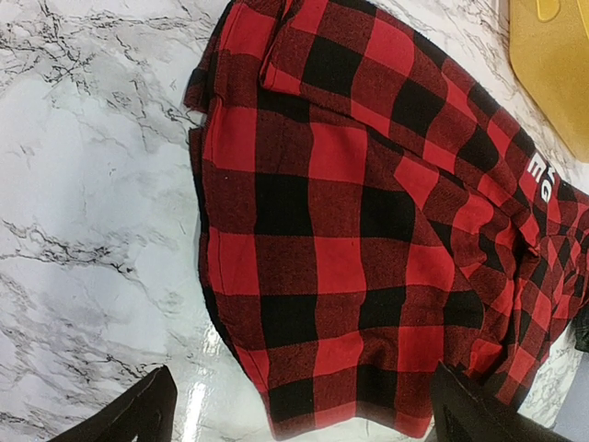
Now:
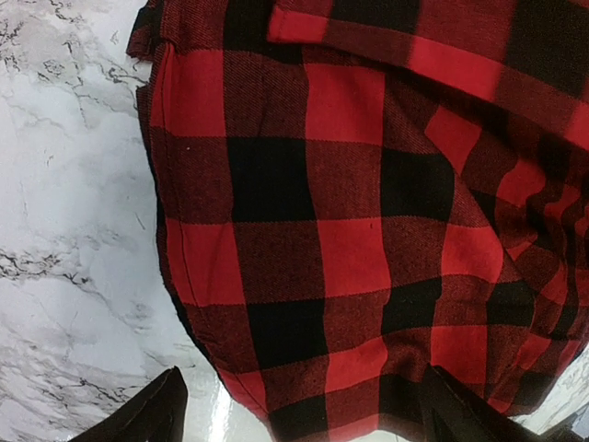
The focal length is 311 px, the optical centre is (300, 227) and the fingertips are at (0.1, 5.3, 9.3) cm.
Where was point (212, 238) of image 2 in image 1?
[239, 244]
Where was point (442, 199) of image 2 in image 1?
[406, 225]
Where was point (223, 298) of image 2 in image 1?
[243, 290]
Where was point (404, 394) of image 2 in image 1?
[377, 383]
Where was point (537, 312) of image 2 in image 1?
[486, 320]
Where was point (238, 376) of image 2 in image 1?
[250, 352]
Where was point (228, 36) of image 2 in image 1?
[261, 99]
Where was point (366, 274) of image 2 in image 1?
[348, 279]
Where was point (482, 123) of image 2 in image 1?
[438, 170]
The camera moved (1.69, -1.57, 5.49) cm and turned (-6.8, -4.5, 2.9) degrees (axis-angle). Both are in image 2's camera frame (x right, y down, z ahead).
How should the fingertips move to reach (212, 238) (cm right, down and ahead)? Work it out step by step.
Match in image 1: (239, 244)
Lens distortion: small
Without the rotation = (239, 244) rotated by (6.8, 4.5, -2.9) degrees = (264, 209)
Disparity in x = 264 - 212 = 52 px
Pixels from centre = 264 - 300 = -36 px
Depth = (focal length * move right - pixels from centre * move ahead) / disparity = (311 * 1.69 - (-36) * 5.49) / 52 = (525.59 - (-197.64)) / 52 = 723.23 / 52 = 13.9 cm
Right of the camera ≈ -4.1 cm
Down from the camera ≈ 0.5 cm
From the fingertips = (right, down, depth) - fingertips = (-4.1, 0.5, 13.9) - (0.1, 5.3, 9.3) = (-4.2, -4.8, 4.6) cm
If I closed now, would that point be between the fingertips? no
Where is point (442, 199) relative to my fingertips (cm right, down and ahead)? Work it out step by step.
Match in image 1: (406, 225)
Lens distortion: too large to triangulate
Depth by eye ≈ 15.4 cm
Right of the camera ≈ 7.6 cm
Down from the camera ≈ -1.5 cm
From the fingertips = (right, down, depth) - fingertips = (7.6, -1.5, 15.4) - (0.1, 5.3, 9.3) = (7.5, -6.8, 6.1) cm
If I closed now, would that point be between the fingertips? no
